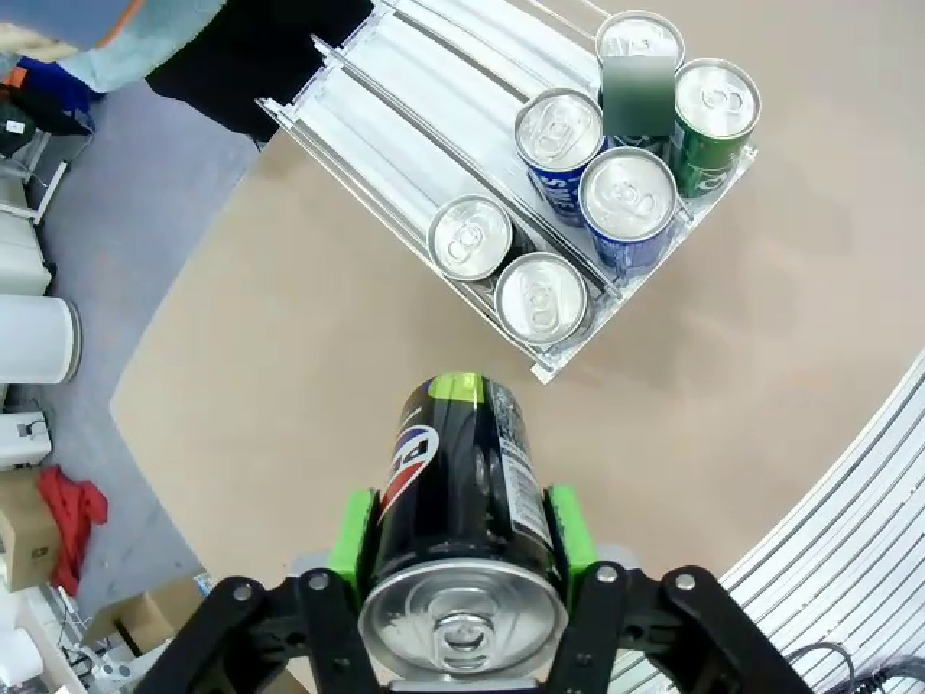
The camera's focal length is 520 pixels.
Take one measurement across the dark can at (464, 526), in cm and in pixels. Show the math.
True size ≈ 4.3 cm
Opposite edges: (379, 526), (548, 526)
Apparent size = 548 − 379 = 169 px
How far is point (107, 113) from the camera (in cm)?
185.0
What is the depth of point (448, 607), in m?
0.11
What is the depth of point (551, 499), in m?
0.14
